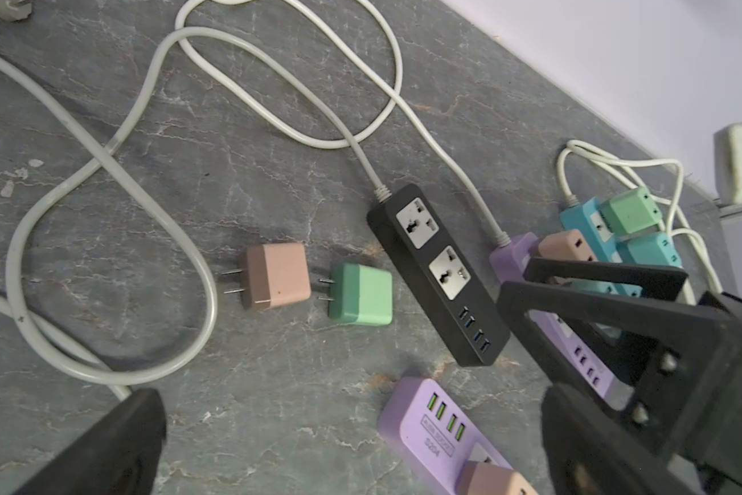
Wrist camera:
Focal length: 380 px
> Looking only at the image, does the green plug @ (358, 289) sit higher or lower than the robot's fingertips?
higher
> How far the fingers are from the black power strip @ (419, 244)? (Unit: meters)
0.251
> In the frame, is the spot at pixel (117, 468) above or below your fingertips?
below
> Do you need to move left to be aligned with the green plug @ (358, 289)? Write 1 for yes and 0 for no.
0
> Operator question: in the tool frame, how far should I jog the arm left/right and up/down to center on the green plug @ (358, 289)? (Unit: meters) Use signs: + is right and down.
0.014, 0.110
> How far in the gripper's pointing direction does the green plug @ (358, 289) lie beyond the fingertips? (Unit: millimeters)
175
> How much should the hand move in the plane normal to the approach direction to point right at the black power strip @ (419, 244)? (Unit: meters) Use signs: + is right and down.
0.069, 0.101
